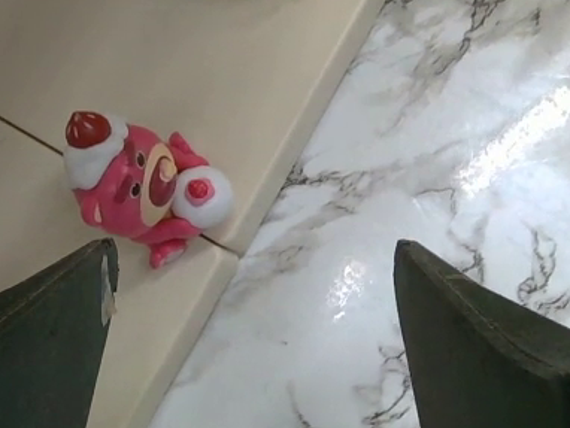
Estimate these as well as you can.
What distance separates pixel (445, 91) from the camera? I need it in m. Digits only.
0.246
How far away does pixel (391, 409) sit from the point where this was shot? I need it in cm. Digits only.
23.0
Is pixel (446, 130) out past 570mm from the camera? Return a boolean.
false
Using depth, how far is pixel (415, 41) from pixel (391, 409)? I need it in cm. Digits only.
15.4
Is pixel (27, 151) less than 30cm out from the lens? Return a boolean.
true
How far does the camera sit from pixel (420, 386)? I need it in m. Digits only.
0.127
